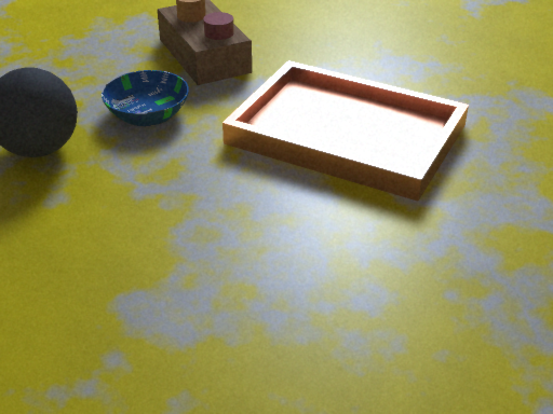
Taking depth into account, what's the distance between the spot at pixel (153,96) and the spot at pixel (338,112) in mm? 133
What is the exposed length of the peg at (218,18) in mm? 12
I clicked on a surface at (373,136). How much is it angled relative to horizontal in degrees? 0
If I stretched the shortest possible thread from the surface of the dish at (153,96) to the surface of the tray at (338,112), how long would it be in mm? 38
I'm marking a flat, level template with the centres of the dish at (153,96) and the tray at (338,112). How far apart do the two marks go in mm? 141
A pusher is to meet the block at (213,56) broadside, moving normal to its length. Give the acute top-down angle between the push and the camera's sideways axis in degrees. 26
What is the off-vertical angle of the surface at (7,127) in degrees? 11
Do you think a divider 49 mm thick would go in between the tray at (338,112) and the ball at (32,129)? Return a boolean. true
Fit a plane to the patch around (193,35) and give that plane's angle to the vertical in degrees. 90
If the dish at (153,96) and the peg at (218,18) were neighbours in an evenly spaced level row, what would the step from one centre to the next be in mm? 84
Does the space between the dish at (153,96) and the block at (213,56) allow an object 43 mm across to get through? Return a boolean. false
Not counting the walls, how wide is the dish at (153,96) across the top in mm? 58
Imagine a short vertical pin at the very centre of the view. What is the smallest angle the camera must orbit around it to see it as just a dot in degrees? 52
